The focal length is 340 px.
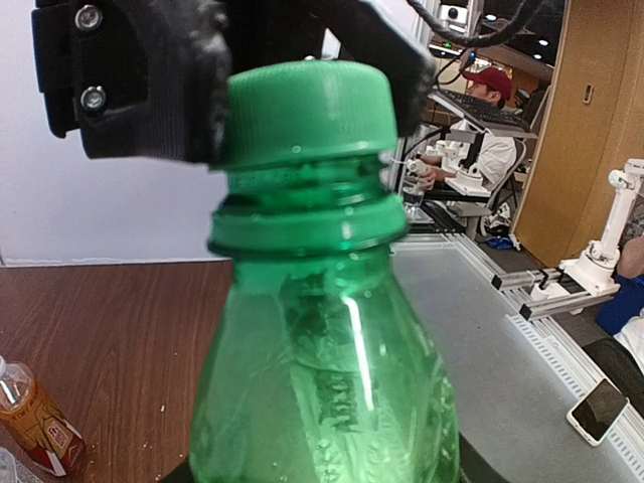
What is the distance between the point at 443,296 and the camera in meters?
0.68

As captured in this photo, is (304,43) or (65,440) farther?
(65,440)

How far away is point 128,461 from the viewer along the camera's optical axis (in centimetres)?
30.5

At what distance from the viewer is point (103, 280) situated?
1.919 feet

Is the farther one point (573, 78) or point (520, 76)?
point (520, 76)

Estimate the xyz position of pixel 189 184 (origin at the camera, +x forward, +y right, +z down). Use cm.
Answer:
(65.0, -29.1, -13.9)

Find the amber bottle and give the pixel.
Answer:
(35,417)

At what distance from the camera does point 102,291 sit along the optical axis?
557mm

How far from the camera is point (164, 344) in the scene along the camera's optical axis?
0.48 meters

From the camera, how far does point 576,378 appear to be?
19.20 inches

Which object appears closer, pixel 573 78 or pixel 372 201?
pixel 372 201

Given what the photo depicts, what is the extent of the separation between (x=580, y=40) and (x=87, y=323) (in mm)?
3209

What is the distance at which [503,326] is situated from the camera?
24.00 inches

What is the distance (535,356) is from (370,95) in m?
0.65

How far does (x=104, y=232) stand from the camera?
0.65 meters

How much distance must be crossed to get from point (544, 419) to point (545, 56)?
408.8 cm

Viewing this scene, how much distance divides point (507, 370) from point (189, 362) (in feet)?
1.70

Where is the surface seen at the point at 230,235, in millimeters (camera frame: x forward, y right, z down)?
(58, -18, -3)
